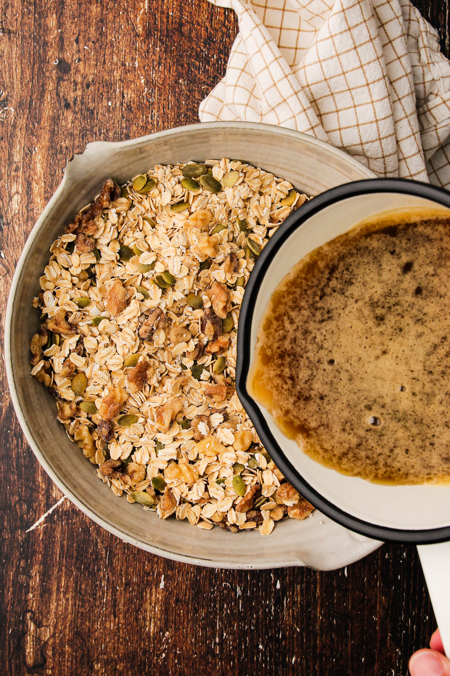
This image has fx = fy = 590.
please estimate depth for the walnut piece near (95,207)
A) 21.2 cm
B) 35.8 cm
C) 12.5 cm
B)
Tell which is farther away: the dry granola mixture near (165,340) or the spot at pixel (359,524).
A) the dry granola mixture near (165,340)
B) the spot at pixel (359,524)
A)
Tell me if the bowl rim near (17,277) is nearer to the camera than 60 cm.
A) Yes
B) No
A)
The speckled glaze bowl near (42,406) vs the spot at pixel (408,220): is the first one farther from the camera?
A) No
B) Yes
B)
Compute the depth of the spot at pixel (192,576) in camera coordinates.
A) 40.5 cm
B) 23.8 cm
A)
